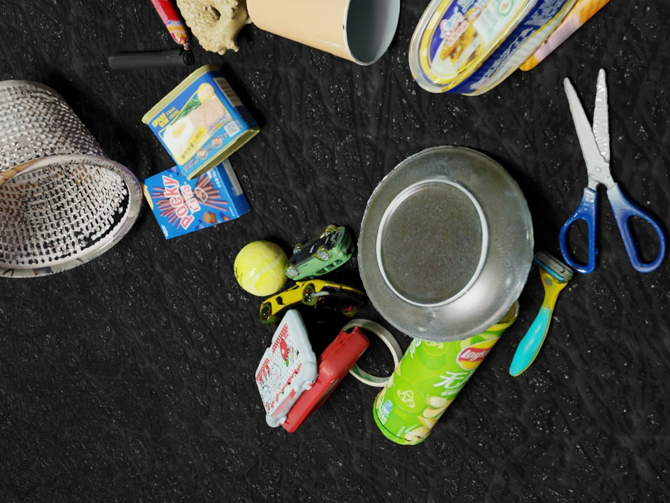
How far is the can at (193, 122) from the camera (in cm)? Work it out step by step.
Edges: (164, 148), (235, 93)
Physical size across the line of sight ≈ 9.9 cm
Size in the image = √((235 - 164)² + (148 - 93)²) = 90 px
Focal length ≈ 640 px
Depth = focal length × physical size / size in the image = 640 × 9.9 / 90 = 70.4 cm
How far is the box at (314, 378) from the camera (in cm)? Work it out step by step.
Edges: (344, 331), (270, 426)
Physical size across the line of sight ≈ 14.2 cm
Size in the image = √((344 - 270)² + (426 - 331)²) = 120 px
Depth = focal length × physical size / size in the image = 640 × 14.2 / 120 = 75.7 cm
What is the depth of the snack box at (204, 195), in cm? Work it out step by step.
Edges: (151, 209), (239, 182)
Physical size across the line of sight ≈ 11.6 cm
Size in the image = √((239 - 151)² + (209 - 182)²) = 92 px
Depth = focal length × physical size / size in the image = 640 × 11.6 / 92 = 80.7 cm
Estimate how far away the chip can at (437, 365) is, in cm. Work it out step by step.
Edges: (515, 302), (407, 445)
Physical size across the line of sight ≈ 18.3 cm
Size in the image = √((515 - 407)² + (445 - 302)²) = 179 px
Depth = focal length × physical size / size in the image = 640 × 18.3 / 179 = 65.4 cm
